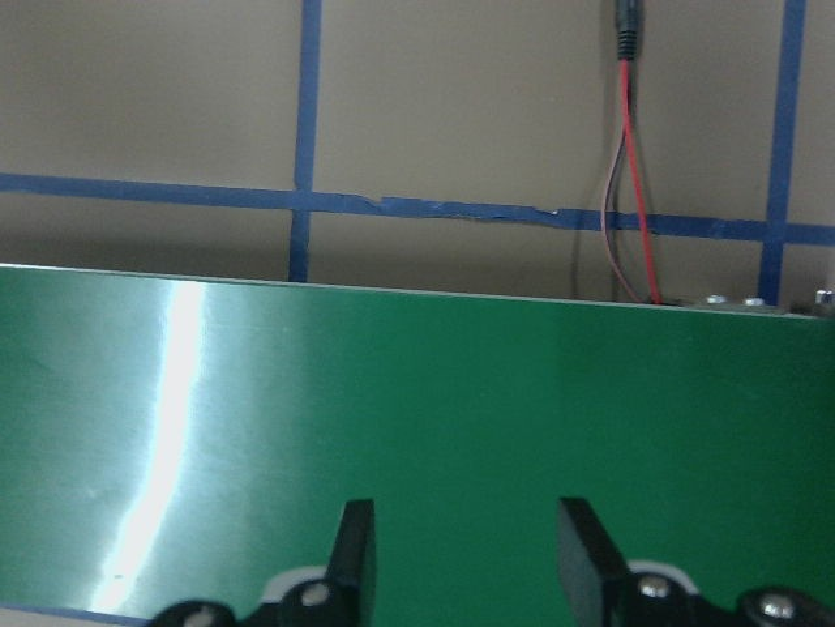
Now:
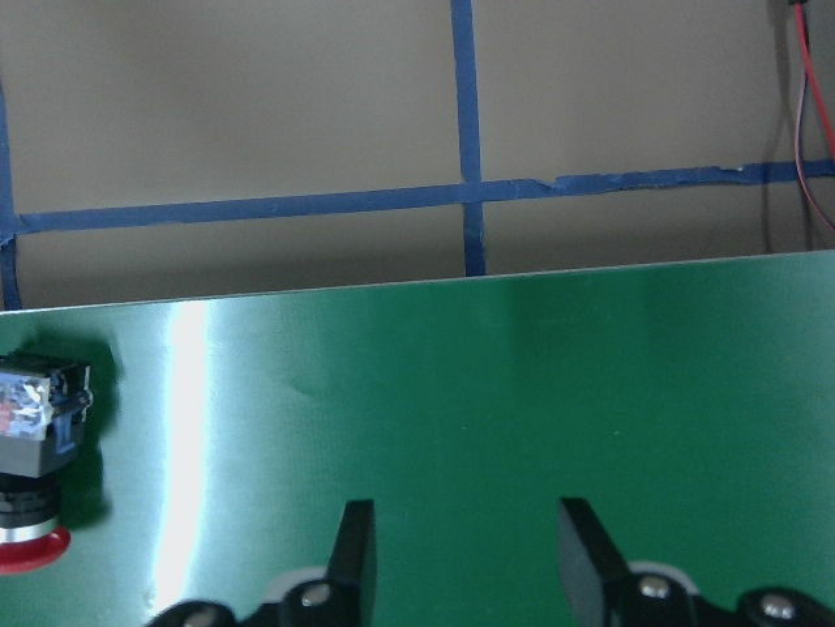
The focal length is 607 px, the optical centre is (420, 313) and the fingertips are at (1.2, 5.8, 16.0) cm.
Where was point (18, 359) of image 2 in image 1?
out of view
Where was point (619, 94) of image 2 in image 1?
[449, 127]
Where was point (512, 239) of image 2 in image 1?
[334, 250]
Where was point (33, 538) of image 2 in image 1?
out of view
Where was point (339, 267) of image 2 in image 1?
[171, 254]
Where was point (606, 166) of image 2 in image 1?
[430, 193]
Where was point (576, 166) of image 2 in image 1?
[402, 189]
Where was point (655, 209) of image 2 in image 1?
[471, 240]
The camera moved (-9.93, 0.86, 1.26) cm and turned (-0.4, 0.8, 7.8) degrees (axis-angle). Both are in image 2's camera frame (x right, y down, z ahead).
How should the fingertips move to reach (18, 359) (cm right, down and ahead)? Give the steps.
In image 1: out of view, so can't triangulate
Estimated depth ≈ 24.0 cm
Right of the camera = (x - centre x) × depth / focal length = (18 - 420) × 24.0 / 607 = -15.9 cm
Down from the camera = (y - centre y) × depth / focal length = (359 - 313) × 24.0 / 607 = 1.8 cm
Offset = (right, down, depth) - fingertips = (-15.9, 1.8, 24.0) - (1.2, 5.8, 16.0) = (-17.1, -4.0, 8.0) cm
Is that point where the fingertips would close? no
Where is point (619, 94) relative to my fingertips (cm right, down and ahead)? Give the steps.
In image 1: (449, 127)
Lens distortion: small
Corrected for the turn = (449, 127) rotated by (0.4, -0.8, -7.8) degrees = (415, 121)
Disparity in x = 415 - 619 = -204 px
Pixels from centre = 415 - 420 = -5 px
Depth = (focal length × move right - pixels from centre × move ahead) / disparity = (607 × (-9.93) - (-5) × 1.26) / (-204) = (-6027.51 - (-6.3)) / (-204) = -6021.21 / (-204) = 29.5 cm
Right of the camera = (x - centre x) × depth / focal length = (619 - 420) × 29.5 / 607 = 9.7 cm
Down from the camera = (y - centre y) × depth / focal length = (94 - 313) × 29.5 / 607 = -10.6 cm
Offset = (right, down, depth) - fingertips = (9.7, -10.6, 29.5) - (1.2, 5.8, 16.0) = (8.5, -16.4, 13.5) cm
Is that point where the fingertips would close? no
